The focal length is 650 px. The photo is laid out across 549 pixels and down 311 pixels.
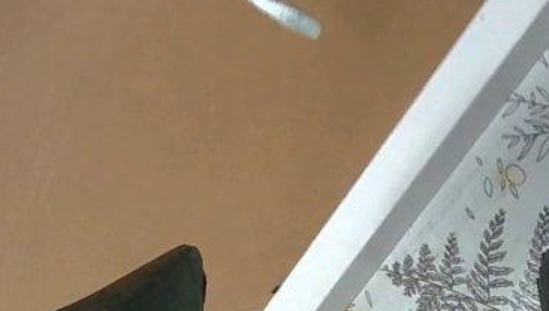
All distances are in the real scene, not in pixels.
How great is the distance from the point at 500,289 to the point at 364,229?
5.4 centimetres

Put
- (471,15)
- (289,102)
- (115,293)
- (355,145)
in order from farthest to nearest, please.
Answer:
(289,102) → (355,145) → (471,15) → (115,293)

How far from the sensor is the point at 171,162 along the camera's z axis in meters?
0.299

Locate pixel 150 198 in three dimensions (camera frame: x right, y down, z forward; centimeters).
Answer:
(-5.5, 2.0, 30.6)

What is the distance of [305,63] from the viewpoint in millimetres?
258

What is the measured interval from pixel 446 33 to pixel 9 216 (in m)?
0.261

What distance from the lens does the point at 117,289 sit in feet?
0.386

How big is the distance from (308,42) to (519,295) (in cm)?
12.5

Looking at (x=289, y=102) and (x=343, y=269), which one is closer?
(x=343, y=269)

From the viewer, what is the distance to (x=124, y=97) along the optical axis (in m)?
0.322

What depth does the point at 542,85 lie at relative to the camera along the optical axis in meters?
0.220

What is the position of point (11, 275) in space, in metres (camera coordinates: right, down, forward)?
(-0.138, 0.065, 0.367)

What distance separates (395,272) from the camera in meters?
0.249

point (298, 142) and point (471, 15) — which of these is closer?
point (471, 15)

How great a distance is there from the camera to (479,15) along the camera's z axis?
211 millimetres

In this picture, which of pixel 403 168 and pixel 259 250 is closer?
pixel 403 168

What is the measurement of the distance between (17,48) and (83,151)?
0.084 metres

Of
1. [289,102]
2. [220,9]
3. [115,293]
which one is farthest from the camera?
[220,9]

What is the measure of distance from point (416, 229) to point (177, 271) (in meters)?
0.136

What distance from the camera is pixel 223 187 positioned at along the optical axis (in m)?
0.279

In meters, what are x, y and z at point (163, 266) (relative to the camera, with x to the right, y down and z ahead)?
(-0.021, 0.022, 0.130)

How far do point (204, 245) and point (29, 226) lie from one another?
0.124 metres

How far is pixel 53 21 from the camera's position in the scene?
1.184ft
